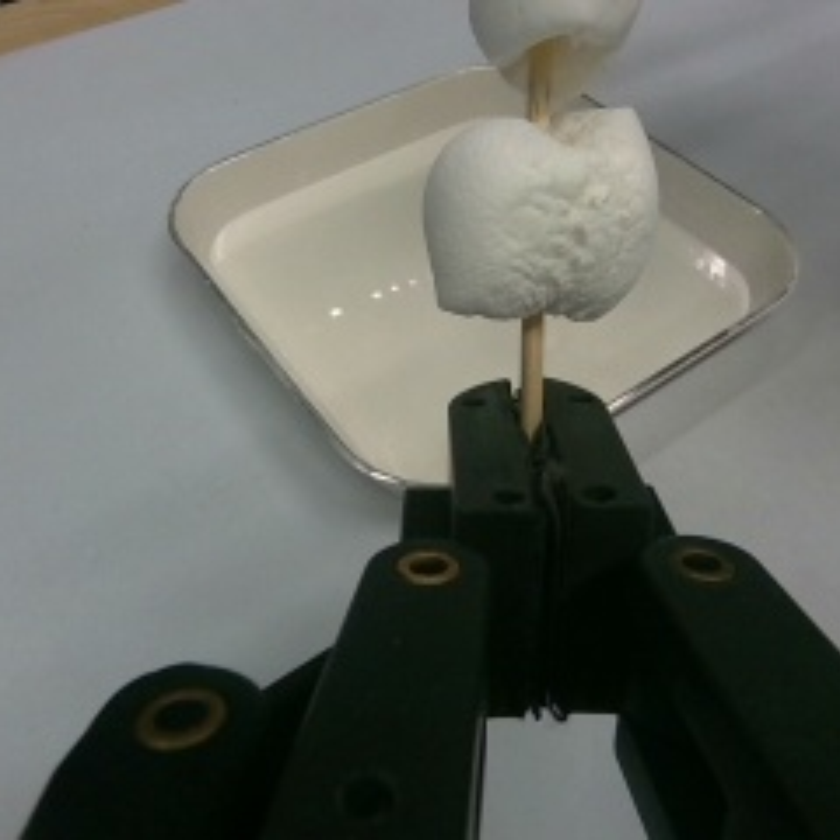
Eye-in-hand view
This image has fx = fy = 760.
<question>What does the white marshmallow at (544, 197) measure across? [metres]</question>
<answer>0.032 m</answer>
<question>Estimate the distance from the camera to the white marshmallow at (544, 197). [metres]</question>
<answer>0.099 m</answer>
